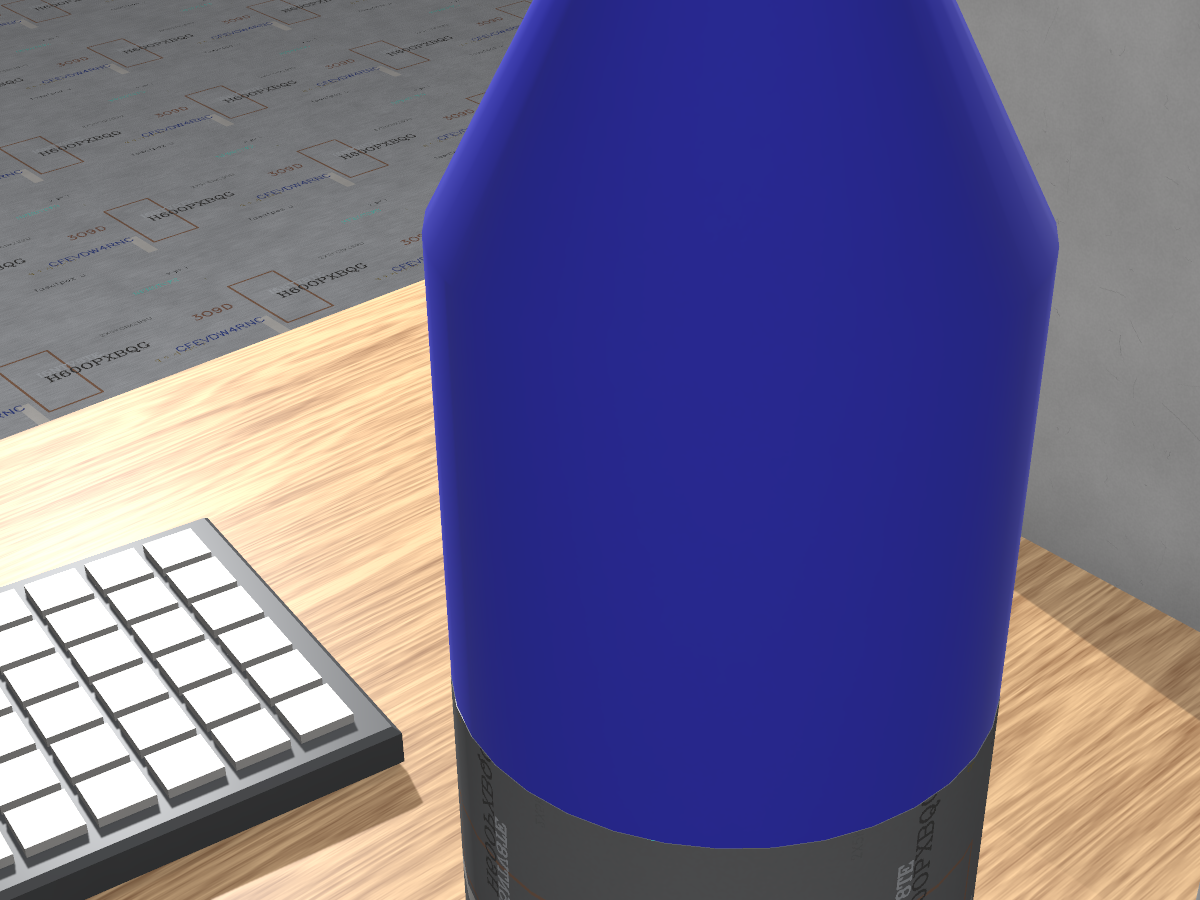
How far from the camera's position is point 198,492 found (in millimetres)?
627

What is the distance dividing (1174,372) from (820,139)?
1.121 feet

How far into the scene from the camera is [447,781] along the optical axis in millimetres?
501

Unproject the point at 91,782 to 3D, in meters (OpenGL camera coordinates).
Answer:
(-0.133, -0.087, -0.476)

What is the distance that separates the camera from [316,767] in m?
0.487

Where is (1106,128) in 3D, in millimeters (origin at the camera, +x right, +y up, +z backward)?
(143, 91, -517)

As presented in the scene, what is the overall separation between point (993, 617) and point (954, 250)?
0.062 m

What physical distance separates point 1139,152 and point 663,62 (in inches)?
12.95

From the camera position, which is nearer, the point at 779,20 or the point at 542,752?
the point at 779,20

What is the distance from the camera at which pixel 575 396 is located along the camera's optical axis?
0.227 meters

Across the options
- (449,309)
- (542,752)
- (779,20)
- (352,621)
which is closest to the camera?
(779,20)

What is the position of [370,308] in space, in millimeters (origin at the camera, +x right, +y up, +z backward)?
(-94, 58, -745)

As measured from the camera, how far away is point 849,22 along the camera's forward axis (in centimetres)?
21.7

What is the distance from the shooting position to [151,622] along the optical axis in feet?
1.757

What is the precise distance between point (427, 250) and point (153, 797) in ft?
0.887

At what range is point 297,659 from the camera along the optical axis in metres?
0.520

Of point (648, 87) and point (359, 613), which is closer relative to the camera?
point (648, 87)

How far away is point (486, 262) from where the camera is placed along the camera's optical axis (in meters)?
0.232

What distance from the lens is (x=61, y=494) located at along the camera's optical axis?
0.627 metres

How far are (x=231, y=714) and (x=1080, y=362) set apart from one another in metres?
0.271

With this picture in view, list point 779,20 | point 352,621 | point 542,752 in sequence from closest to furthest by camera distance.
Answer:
point 779,20
point 542,752
point 352,621

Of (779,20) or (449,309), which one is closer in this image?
(779,20)

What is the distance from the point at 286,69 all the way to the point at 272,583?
308.2cm
